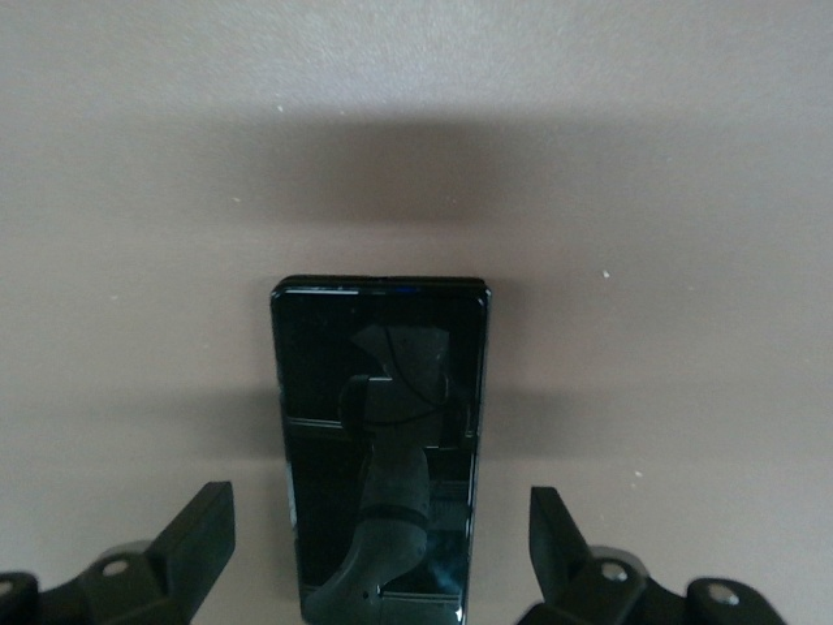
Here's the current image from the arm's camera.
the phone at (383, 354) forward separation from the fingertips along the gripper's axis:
1 cm.
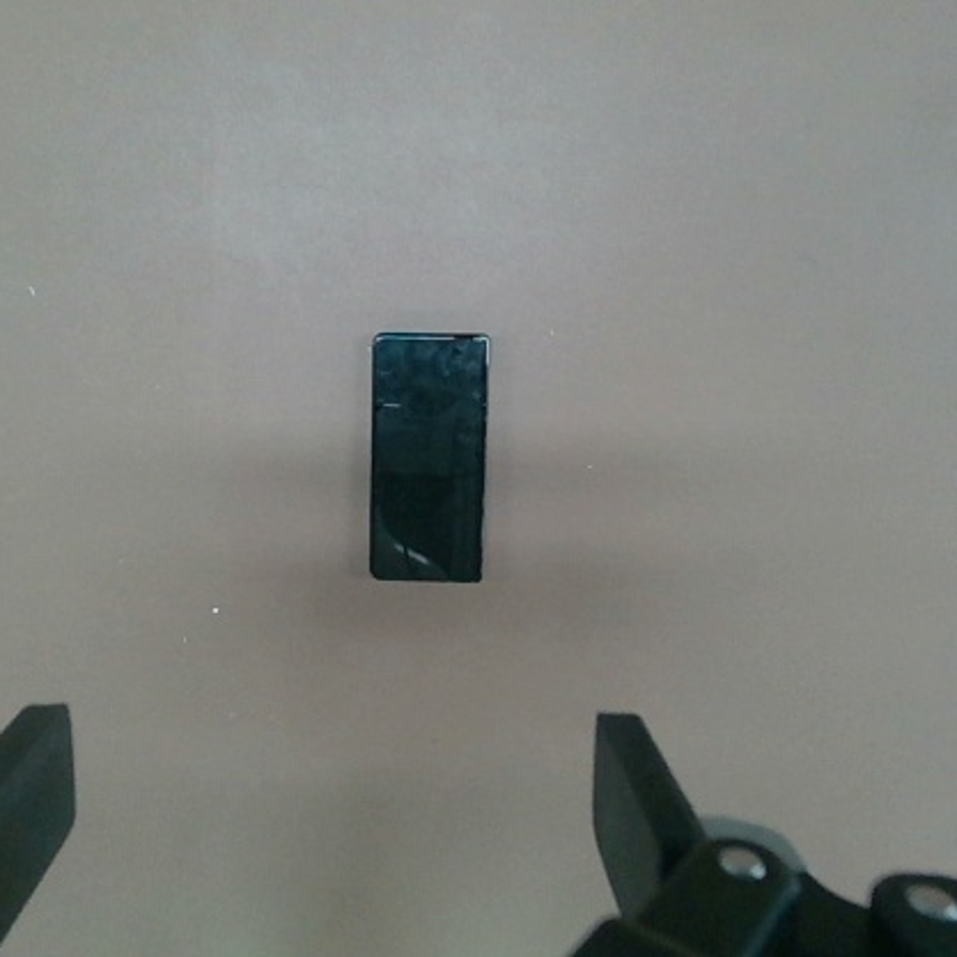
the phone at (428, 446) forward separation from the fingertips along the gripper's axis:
39 cm.
